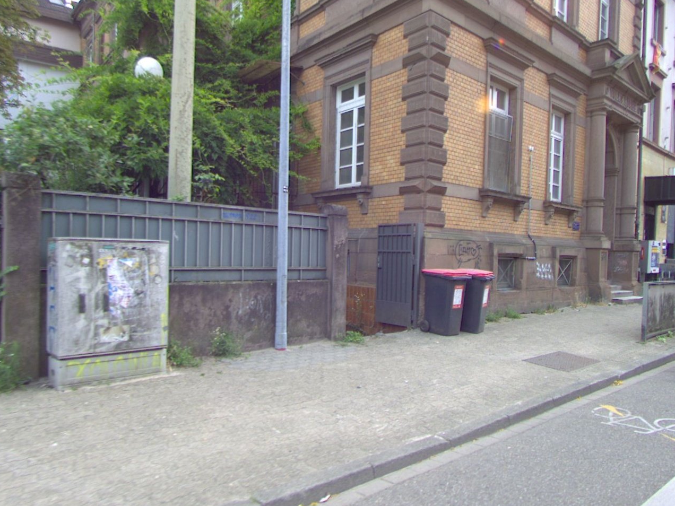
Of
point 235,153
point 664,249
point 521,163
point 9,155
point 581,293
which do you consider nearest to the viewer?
point 9,155

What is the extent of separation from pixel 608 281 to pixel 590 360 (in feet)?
25.9

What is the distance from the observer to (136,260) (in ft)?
17.0

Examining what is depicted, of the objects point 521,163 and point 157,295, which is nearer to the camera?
point 157,295

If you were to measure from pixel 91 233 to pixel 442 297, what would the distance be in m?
5.77

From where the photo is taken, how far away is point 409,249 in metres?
9.53

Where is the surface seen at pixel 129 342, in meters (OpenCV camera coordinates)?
(-2.09, 0.86, 5.11)

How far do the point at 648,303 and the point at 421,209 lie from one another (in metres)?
4.27

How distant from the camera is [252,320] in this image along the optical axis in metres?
6.82

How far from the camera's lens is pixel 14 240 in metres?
4.69

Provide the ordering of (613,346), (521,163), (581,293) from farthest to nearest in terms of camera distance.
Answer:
1. (581,293)
2. (521,163)
3. (613,346)

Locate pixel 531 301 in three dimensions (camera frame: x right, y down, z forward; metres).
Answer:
(4.29, 1.04, 12.26)

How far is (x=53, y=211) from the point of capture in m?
5.06

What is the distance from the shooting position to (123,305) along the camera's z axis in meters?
5.05

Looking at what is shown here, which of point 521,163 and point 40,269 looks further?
point 521,163

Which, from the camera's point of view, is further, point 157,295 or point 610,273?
point 610,273

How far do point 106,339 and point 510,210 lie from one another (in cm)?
958

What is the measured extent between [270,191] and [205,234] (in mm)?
5554

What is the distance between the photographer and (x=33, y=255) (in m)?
4.81

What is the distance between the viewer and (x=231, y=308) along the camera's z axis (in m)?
6.52

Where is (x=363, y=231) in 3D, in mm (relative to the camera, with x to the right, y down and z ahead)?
(515, -422, 10991)

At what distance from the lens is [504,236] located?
1168 cm

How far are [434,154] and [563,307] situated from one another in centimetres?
567
